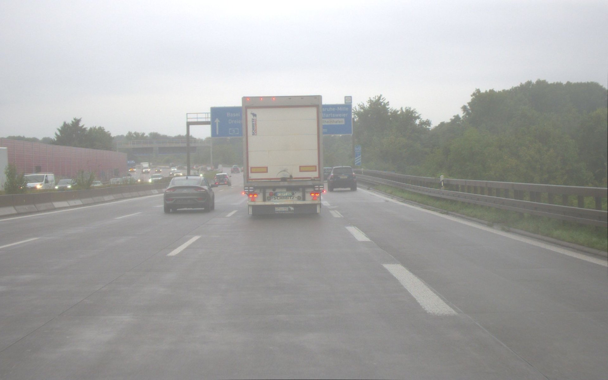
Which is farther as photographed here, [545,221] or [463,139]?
[463,139]

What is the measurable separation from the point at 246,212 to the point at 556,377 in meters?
26.4

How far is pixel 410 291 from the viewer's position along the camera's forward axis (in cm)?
1364

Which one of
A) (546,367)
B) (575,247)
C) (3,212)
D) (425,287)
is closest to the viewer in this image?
(546,367)

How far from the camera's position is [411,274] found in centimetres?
1596

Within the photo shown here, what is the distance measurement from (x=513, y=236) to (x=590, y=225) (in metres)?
2.14

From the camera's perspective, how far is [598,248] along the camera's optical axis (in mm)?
19821

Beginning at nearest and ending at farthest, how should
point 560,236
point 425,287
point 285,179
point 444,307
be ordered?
point 444,307
point 425,287
point 560,236
point 285,179

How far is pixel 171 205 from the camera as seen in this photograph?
40.8m

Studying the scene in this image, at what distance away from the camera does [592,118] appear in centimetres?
7372

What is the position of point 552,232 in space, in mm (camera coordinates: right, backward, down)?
(5431, -23530, 1001)

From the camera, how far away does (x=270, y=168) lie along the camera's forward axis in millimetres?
34213

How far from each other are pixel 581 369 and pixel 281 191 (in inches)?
1031

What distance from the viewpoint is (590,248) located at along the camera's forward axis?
20.2 m

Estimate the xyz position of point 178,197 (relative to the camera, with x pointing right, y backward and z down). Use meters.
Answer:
(-4.59, -40.36, 0.42)

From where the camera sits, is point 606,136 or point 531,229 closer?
point 531,229

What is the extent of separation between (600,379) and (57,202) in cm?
4335

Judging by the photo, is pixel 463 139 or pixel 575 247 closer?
pixel 575 247

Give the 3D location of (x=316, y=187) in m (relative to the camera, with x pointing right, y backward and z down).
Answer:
(0.45, -34.25, 0.05)

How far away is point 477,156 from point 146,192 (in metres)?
24.9

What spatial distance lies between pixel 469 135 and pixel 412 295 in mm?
53638

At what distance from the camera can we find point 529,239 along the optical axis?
2352cm

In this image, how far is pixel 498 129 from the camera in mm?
65379
